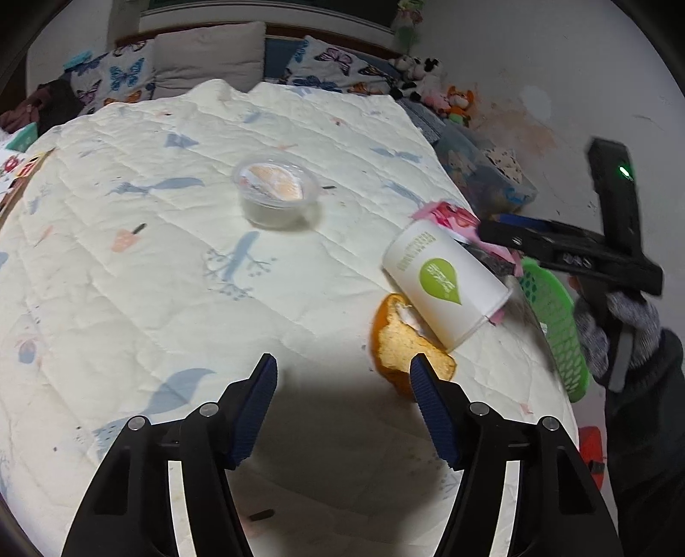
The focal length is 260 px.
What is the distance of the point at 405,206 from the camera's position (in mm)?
274

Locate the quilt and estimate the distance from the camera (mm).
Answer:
(180, 265), 160 mm

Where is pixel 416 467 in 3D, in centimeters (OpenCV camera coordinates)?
(4.8, 11.1, 13.6)

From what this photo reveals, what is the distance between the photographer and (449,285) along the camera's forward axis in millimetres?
154

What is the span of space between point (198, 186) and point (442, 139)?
1094 millimetres

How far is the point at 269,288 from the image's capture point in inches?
6.83

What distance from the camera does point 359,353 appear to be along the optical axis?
169 millimetres

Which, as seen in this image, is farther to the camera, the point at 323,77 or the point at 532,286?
the point at 323,77

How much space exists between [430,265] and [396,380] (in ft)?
0.25

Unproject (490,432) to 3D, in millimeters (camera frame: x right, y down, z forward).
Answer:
(45, 42, 62)

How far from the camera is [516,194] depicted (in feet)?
2.57

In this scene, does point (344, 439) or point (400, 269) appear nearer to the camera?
point (344, 439)

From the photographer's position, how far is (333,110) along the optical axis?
0.37 metres

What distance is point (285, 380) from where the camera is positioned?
0.15m

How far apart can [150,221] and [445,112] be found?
1.47 metres

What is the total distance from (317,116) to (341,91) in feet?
3.57

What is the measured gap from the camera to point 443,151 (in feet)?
3.15

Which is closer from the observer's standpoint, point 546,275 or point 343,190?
point 343,190
